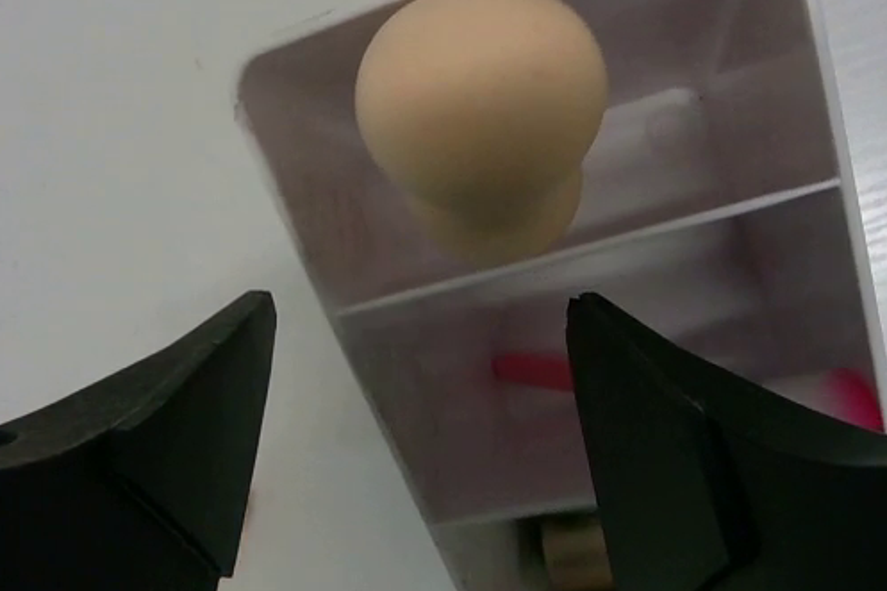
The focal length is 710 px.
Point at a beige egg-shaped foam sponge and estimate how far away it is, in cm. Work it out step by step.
Pixel: (480, 81)
Edges: (357, 83), (587, 148)
Size in the image = sqrt((587 - 357)**2 + (148 - 83)**2) = 239 px
Actual size ~ 3.7 cm
Depth = focal length * actual size / size in the image = 710 * 3.7 / 239 = 11.0 cm
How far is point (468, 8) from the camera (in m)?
0.10
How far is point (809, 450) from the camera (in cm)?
6.6
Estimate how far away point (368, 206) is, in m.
0.16
